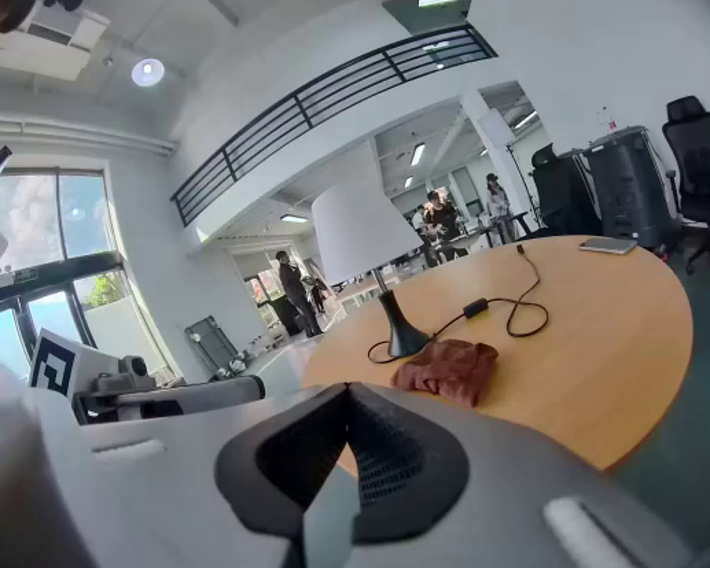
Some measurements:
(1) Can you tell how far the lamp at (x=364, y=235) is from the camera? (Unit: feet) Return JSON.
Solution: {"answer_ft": 1.1}
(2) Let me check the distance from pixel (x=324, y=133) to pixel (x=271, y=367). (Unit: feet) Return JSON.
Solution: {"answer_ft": 11.3}
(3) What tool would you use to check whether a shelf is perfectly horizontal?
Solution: A spirit level
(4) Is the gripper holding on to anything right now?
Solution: No, it looks empty.
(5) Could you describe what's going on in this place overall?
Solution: This is a bright, high-ceilinged indoor workspace with a railed balcony above and several people standing in the background. In front is a round wooden table with various things on it, and office chairs stand off to the right. Large windows on the left show sky and some greenery.
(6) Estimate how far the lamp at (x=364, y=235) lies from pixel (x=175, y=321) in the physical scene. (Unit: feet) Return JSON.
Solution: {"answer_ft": 12.4}
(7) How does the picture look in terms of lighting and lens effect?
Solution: Brightly lit, with strong wide-angle distortion.
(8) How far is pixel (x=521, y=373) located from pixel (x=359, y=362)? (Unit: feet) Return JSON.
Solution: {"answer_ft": 1.1}
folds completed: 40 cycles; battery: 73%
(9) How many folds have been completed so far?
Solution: 40 cycles
